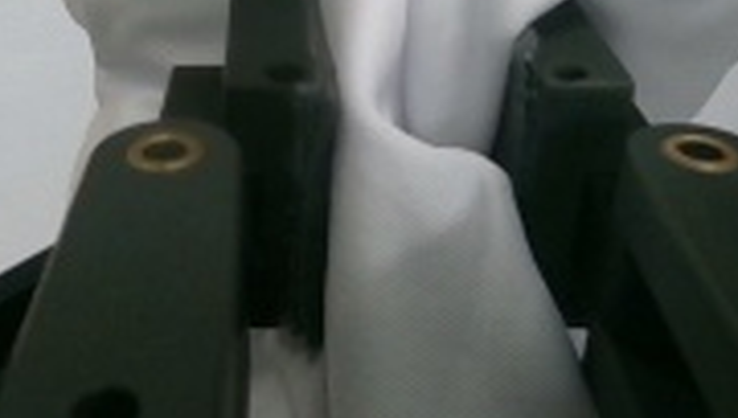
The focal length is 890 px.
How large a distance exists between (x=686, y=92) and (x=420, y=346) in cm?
6.0

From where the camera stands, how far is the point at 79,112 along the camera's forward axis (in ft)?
1.072

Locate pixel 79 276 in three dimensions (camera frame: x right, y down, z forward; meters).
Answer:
(-0.021, 0.005, 0.064)

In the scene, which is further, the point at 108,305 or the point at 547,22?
the point at 547,22

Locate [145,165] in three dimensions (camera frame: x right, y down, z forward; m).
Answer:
(-0.019, -0.004, 0.076)

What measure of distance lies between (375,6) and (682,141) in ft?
0.102

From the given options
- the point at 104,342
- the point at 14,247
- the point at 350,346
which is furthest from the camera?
the point at 14,247

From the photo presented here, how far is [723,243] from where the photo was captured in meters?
0.071

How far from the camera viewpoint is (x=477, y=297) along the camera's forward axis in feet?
0.267

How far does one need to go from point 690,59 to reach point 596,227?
3.6cm

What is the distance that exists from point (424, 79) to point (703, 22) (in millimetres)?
42

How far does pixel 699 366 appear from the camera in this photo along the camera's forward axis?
0.225ft

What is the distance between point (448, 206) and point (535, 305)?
0.013 meters

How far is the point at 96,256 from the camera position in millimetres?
66

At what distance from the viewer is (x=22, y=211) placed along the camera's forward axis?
309mm

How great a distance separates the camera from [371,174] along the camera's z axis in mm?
80

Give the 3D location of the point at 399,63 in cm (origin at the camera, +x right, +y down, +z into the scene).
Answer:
(0.3, -1.5, 8.8)

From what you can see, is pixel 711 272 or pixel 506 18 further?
pixel 506 18

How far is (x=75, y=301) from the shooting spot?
0.062 meters

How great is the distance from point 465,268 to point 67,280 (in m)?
0.035

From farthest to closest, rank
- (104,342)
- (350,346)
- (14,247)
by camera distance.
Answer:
(14,247), (350,346), (104,342)

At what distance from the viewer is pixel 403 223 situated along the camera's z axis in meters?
0.080

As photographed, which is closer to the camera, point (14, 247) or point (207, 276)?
point (207, 276)
